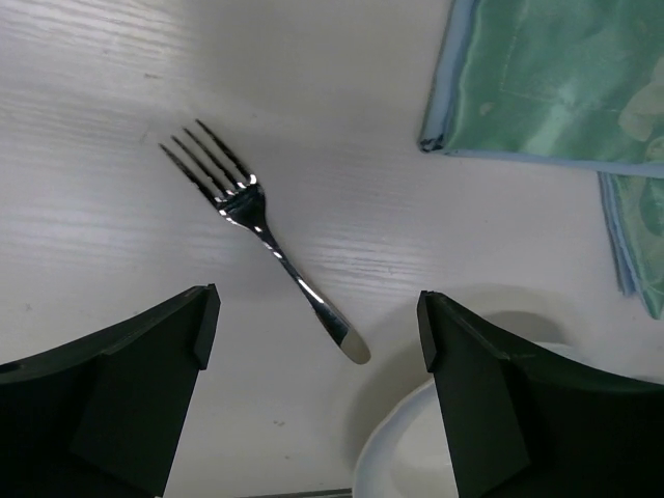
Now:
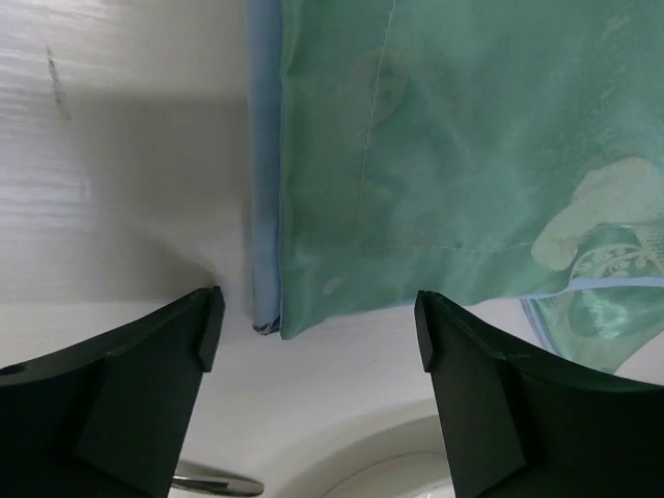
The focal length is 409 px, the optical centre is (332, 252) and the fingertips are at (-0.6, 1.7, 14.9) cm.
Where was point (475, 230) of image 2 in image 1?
[584, 88]
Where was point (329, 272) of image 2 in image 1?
[485, 98]
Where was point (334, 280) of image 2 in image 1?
[487, 105]
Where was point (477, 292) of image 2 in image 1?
[579, 148]
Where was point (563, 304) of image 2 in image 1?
[637, 189]
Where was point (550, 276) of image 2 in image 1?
[631, 145]
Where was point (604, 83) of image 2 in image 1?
out of view
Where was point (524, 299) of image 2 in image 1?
[604, 173]
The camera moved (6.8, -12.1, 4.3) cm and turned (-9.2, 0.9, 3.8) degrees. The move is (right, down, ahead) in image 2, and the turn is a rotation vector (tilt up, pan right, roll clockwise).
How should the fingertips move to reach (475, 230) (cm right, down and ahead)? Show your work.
Same point in image 1: (584, 88)
Lens distortion: small
Corrected for the turn = (584, 88) rotated by (9.2, -0.9, -3.8) degrees = (582, -10)
Parallax in y = -10 − 230 = -240 px
Pixels from centre = -10 − 252 = -262 px
Depth = (focal length × move down − pixels from centre × move ahead) / parallax = (409 × (-12.1) − (-262) × 4.3) / (-240) = (-4948.9 − (-1126.6)) / (-240) = -3822.3 / (-240) = 15.9 cm
Right of the camera = (x − centre x) × depth / focal length = (475 − 332) × 15.9 / 409 = 5.6 cm
Down from the camera = (y − centre y) × depth / focal length = (230 − 252) × 15.9 / 409 = -0.9 cm
From the fingertips = (right, down, depth) − fingertips = (5.6, -0.9, 15.9) − (-0.6, 1.7, 14.9) = (6.2, -2.6, 1.0) cm
Is that point where the fingertips would close? no
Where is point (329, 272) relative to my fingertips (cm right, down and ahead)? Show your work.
Same point in image 1: (485, 98)
Lens distortion: small
Corrected for the turn = (485, 98) rotated by (9.2, -0.9, -3.8) degrees = (476, 8)
Parallax in y = 8 − 272 = -264 px
Pixels from centre = 8 − 252 = -244 px
Depth = (focal length × move down − pixels from centre × move ahead) / parallax = (409 × (-12.1) − (-244) × 4.3) / (-264) = (-4948.9 − (-1049.2)) / (-264) = -3899.7 / (-264) = 14.8 cm
Right of the camera = (x − centre x) × depth / focal length = (329 − 332) × 14.8 / 409 = -0.1 cm
Down from the camera = (y − centre y) × depth / focal length = (272 − 252) × 14.8 / 409 = 0.7 cm
From the fingertips = (right, down, depth) − fingertips = (-0.1, 0.7, 14.8) − (-0.6, 1.7, 14.9) = (0.5, -1.0, -0.1) cm
Is that point where the fingertips would close? maybe
